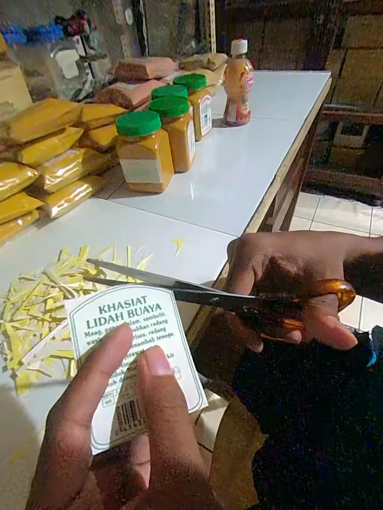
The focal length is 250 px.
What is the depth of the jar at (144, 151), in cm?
38.6
